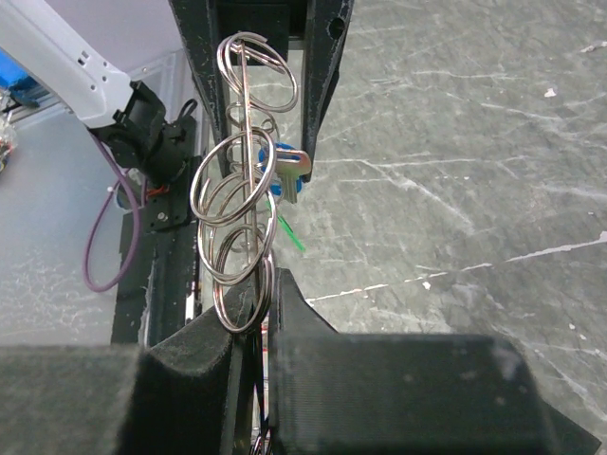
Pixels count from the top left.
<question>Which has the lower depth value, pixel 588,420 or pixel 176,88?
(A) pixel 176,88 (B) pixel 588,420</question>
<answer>B</answer>
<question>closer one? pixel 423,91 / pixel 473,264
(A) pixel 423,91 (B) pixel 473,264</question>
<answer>B</answer>
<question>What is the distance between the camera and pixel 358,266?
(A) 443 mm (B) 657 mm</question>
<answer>A</answer>
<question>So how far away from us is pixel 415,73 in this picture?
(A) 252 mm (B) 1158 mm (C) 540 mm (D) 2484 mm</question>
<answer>C</answer>
